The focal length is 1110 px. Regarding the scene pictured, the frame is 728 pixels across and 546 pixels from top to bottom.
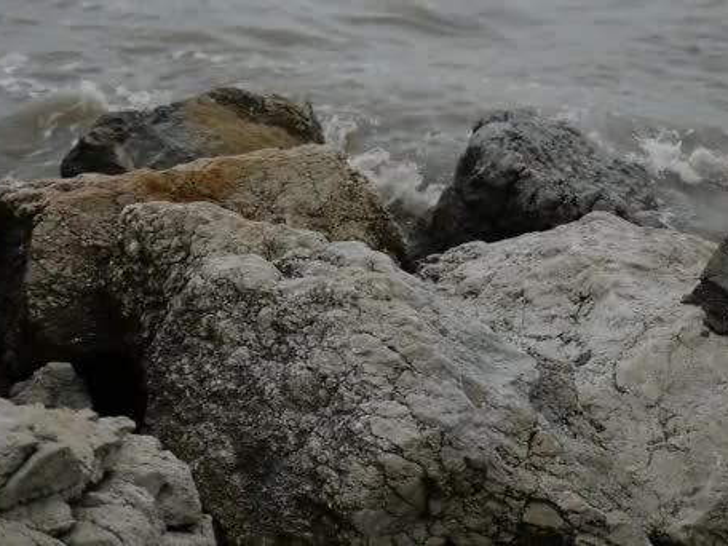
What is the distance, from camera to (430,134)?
1219 centimetres

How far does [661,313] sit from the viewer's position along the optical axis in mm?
4875

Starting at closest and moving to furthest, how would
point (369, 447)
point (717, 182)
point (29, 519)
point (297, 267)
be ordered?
point (29, 519), point (369, 447), point (297, 267), point (717, 182)

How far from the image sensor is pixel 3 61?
14.1m

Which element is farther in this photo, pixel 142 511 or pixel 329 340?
pixel 329 340

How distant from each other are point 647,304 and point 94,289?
102 inches

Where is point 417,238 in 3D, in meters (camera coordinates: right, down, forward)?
(0.39, -0.25, 8.17)

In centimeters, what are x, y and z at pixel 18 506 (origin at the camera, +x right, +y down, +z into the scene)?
(-97, 66, 312)

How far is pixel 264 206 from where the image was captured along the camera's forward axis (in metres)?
5.72

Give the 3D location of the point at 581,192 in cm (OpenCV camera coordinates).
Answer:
(140, -52, 716)

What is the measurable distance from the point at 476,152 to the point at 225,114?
6.18ft

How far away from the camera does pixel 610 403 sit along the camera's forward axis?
4535mm

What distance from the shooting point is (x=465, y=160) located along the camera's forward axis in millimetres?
7844

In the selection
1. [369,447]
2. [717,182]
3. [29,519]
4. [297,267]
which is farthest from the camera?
[717,182]

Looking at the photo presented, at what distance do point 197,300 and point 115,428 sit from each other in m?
0.90

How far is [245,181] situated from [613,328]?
2.07 meters

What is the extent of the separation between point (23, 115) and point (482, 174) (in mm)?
6660

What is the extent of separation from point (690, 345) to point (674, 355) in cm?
8

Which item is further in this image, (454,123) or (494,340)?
(454,123)

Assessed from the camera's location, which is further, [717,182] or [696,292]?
[717,182]

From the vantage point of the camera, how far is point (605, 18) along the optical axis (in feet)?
56.4

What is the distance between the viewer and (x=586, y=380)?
183 inches

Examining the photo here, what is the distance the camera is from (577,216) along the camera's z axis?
22.6ft
